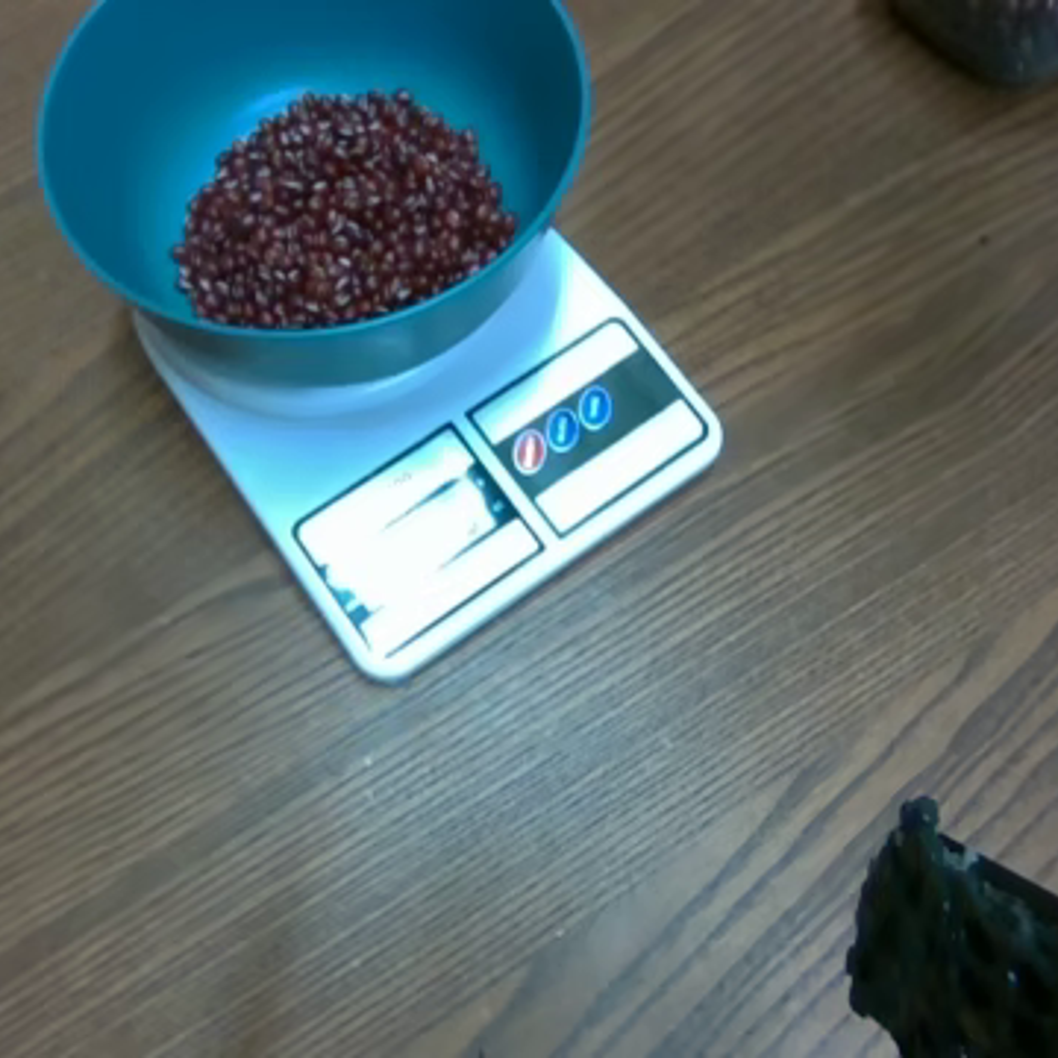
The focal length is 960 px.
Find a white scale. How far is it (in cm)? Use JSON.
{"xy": [436, 480], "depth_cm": 32.8}
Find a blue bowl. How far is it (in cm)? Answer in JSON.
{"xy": [180, 69], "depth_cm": 33.4}
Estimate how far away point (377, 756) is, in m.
0.32
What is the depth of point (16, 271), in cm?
39.7
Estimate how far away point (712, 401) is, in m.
0.35
